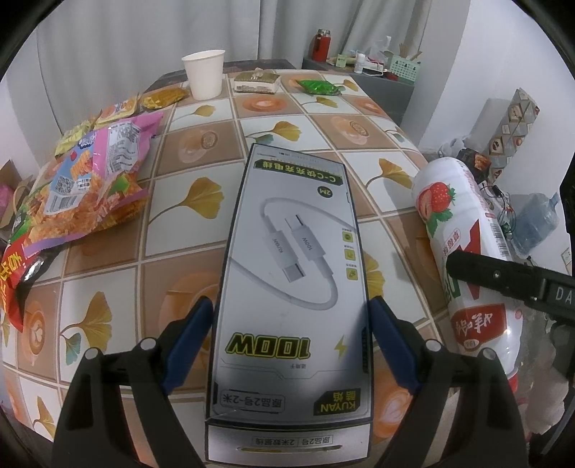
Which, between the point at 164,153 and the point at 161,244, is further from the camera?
the point at 164,153

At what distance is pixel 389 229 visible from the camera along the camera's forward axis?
169 millimetres

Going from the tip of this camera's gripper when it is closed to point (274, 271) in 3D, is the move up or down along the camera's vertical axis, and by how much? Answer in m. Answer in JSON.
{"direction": "up", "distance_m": 0.020}

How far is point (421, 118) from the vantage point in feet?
3.23

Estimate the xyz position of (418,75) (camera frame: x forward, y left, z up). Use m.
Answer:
(0.817, -0.756, 0.952)

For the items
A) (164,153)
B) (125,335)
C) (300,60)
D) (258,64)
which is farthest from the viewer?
(300,60)

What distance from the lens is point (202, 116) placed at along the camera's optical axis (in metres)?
0.26

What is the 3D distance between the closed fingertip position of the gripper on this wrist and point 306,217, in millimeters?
51

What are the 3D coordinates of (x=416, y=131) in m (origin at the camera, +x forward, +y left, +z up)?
(1.066, -0.798, 0.677)

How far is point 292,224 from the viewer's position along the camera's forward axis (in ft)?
0.42

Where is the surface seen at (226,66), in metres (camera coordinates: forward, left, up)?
(0.613, 0.226, 0.659)

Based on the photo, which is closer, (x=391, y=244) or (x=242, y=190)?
(x=242, y=190)

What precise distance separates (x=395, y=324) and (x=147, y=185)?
230 mm

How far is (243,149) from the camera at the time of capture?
0.21 metres

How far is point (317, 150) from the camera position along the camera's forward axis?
22.2cm

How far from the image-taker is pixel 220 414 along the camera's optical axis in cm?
7.1

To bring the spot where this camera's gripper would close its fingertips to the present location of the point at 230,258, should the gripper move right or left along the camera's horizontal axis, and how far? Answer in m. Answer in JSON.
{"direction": "left", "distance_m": 0.029}

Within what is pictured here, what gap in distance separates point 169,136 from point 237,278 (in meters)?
0.23

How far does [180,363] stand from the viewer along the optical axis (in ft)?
0.23

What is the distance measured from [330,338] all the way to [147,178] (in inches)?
8.58

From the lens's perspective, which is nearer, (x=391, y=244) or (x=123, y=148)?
(x=391, y=244)

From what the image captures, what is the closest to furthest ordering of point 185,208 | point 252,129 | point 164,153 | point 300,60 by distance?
point 185,208
point 164,153
point 252,129
point 300,60

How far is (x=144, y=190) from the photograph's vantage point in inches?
5.32

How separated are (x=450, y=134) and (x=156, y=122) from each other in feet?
5.32

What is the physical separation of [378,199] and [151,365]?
20.2cm

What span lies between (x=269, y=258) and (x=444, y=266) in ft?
0.40

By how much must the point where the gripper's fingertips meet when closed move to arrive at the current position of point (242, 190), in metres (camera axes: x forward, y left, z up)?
(0.004, 0.028, 0.067)
